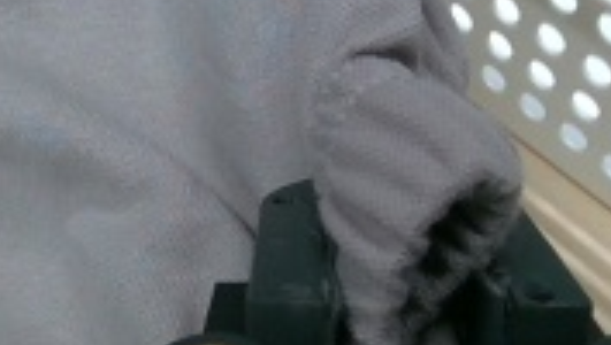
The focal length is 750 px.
(1) Which one's further back, the grey cloth at pixel column 398, row 194 or the surface at column 605, row 184?
Solution: the surface at column 605, row 184
(2) Q: distance between the surface at column 560, row 119 and the surface at column 250, row 322? Use centimetres.
Solution: 16 cm
(3) Give me the depth of the surface at column 529, row 281. Use centimetres.
Solution: 8 cm
